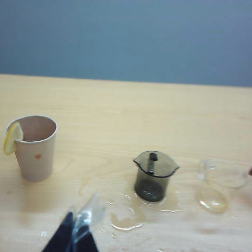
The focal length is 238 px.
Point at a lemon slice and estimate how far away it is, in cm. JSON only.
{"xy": [12, 137], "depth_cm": 33.0}
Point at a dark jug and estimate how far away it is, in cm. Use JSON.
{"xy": [154, 176], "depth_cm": 34.5}
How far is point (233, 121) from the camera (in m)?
0.602
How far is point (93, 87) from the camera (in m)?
0.713
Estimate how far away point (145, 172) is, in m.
0.350
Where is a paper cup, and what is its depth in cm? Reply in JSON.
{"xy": [37, 152], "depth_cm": 35.8}
